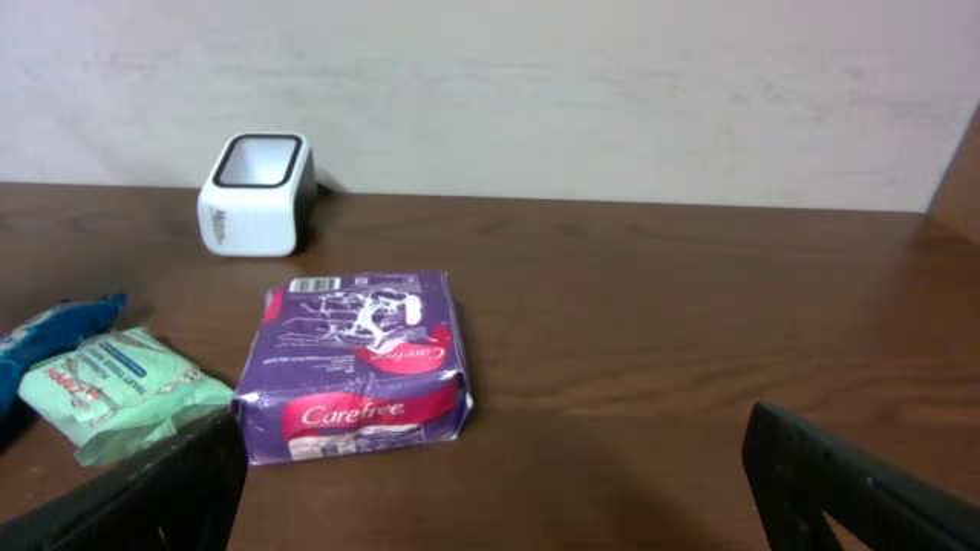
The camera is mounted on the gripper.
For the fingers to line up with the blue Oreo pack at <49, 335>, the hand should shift 11.1 in left.
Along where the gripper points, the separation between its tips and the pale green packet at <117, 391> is 6.1 in.
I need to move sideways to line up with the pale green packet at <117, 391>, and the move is 8.4 in left.
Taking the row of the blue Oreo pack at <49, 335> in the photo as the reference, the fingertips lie below it.
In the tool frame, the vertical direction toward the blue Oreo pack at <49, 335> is down.
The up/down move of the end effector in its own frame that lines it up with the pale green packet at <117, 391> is 4.2 in down.
